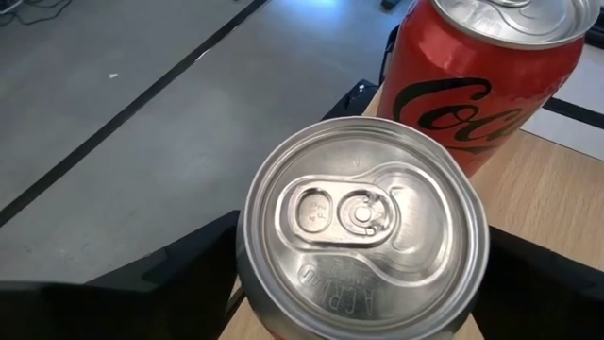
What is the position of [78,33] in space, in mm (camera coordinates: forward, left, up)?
(1844, 1379, 851)

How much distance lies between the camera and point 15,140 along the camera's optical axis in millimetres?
1474

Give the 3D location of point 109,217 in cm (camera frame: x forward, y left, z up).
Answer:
(126.1, 81.5, -18.6)

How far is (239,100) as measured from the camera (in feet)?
5.07

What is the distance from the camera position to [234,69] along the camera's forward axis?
1646mm

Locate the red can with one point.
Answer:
(477, 85)

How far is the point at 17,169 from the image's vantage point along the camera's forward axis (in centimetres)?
139.2

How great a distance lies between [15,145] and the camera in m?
1.46

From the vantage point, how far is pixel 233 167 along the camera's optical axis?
1.36 metres

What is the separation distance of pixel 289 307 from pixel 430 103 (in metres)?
0.09

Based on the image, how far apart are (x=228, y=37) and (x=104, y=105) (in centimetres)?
76.7

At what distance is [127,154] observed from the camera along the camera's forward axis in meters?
1.41

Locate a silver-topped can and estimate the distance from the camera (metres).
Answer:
(363,222), 0.073 metres

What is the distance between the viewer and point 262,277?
6.9cm

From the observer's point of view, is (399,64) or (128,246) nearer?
(399,64)

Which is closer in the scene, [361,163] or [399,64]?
[361,163]

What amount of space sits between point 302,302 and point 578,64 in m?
0.58

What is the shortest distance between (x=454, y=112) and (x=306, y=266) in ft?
0.28

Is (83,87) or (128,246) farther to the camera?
(83,87)
